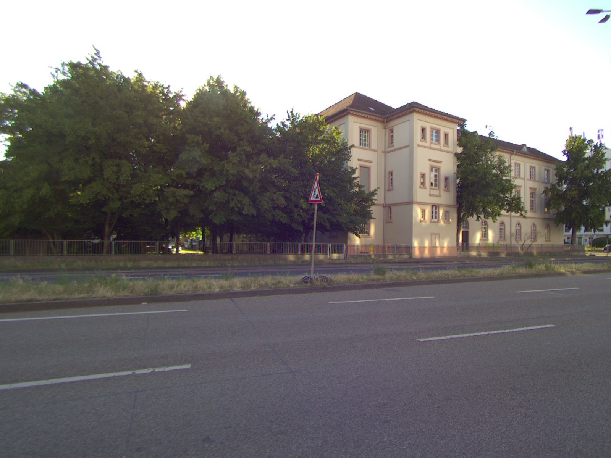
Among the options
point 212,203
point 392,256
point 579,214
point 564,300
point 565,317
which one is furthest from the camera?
point 579,214

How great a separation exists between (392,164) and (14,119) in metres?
27.6

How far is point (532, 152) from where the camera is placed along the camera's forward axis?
48.6 metres

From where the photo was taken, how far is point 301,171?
87.2 ft

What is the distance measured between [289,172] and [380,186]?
47.3 feet

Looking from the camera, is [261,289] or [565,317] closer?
[565,317]

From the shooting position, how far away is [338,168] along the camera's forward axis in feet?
92.1

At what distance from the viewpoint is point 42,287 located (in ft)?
26.4

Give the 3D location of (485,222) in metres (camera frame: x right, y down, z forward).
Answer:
(21.82, -0.77, 44.49)

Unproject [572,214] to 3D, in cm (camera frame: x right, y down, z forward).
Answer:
(3416, -182, 4639)

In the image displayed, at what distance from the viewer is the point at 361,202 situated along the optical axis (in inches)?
1196

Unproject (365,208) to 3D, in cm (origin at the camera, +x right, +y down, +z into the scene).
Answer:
(483, -158, 2980)

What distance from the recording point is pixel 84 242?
29.6 m

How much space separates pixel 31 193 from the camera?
19825 millimetres

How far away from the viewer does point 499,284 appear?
1136 centimetres

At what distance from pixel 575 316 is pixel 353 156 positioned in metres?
28.6

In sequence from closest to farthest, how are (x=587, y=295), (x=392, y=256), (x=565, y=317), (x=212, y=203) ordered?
(x=565, y=317)
(x=587, y=295)
(x=212, y=203)
(x=392, y=256)

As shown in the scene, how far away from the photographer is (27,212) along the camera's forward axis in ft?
73.2

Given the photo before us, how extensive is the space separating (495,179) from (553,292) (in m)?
24.8

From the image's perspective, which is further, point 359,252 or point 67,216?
point 359,252

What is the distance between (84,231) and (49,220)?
839cm

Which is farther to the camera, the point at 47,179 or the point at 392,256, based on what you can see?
the point at 392,256

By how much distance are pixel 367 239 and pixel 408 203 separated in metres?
5.00
